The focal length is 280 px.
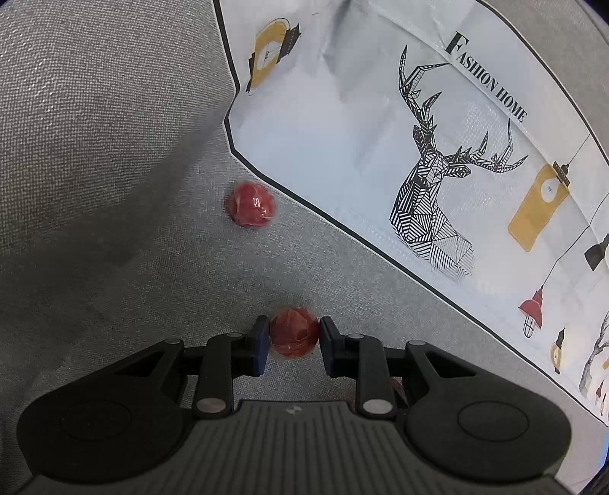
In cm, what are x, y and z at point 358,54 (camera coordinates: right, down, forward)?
(6.4, -20.4, 23.1)

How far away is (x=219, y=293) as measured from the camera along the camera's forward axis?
0.179 metres

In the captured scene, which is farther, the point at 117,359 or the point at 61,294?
the point at 117,359

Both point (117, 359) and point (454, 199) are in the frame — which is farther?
point (454, 199)

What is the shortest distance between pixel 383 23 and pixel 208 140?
0.214 metres

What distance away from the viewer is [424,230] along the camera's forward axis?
0.868 ft

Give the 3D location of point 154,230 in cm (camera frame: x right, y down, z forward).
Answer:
(-9.2, -1.6, 16.7)

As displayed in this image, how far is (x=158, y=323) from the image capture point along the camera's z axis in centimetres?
15.6

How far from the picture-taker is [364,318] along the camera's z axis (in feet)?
0.694

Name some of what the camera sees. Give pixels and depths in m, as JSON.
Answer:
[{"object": "printed bag", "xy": [381, 133], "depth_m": 0.261}]

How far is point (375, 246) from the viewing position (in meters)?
0.241

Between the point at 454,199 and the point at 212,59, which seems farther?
the point at 454,199

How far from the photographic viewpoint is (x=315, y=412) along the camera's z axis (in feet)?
0.197

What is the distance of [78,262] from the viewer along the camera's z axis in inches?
3.95

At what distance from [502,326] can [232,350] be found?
33.0 cm

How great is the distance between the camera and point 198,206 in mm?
189

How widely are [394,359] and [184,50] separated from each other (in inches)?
6.06

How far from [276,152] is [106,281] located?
166mm
